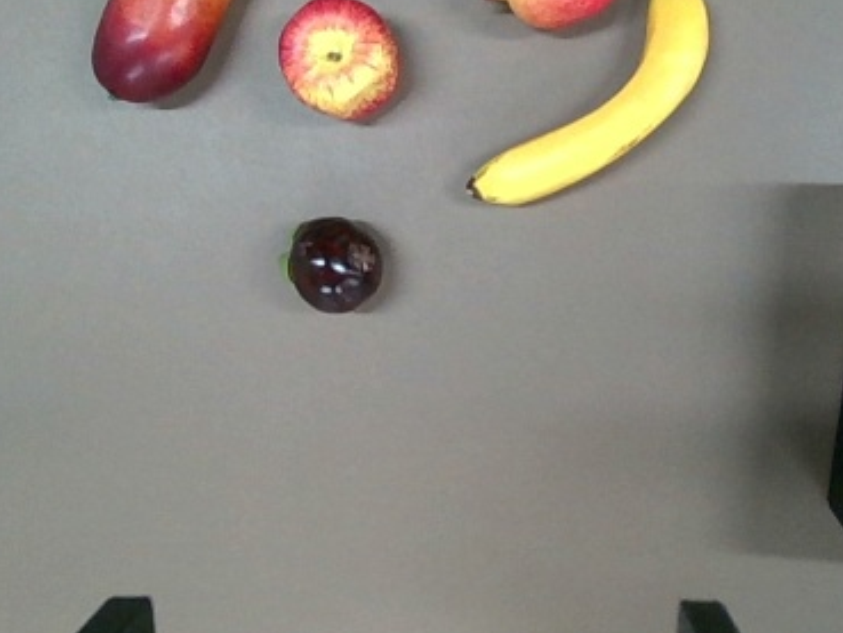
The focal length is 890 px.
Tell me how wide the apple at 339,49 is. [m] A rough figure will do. Looks like 0.07 m.
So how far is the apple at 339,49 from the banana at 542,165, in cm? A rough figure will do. Straight line: 14 cm.
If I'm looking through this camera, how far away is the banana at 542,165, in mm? I'd estimate 549 mm.
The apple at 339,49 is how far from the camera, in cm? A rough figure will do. 52 cm or so.
